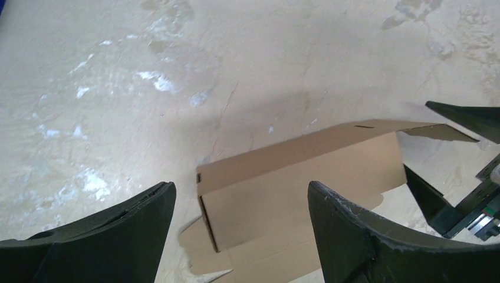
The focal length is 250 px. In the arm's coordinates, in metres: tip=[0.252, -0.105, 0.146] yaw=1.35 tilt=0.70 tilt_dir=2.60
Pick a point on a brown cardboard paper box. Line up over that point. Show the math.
Brown cardboard paper box: pixel (256, 227)
Spot straight below the gripper: (213, 146)
Gap right in the image ≈ 0.021 m
Gap up in the image ≈ -0.047 m
Image right, in the arm's axes = (cos(yaw), sin(yaw)) = (cos(1.35), sin(1.35)) = (0.219, 0.976)
Image up, in the arm's axes = (-sin(yaw), cos(yaw)) = (-0.976, 0.219)
Move = gap right * image right + gap up * image up = 0.021 * (0.219, 0.976) + (-0.047) * (-0.976, 0.219) = (0.050, 0.010) m
New position = tip + move = (0.252, -0.105) + (0.050, 0.010) = (0.302, -0.095) m
Length of the move = sqrt(0.050^2 + 0.010^2) = 0.051 m
Lined up already (within 0.02 m)? 0.051 >= 0.02, so no
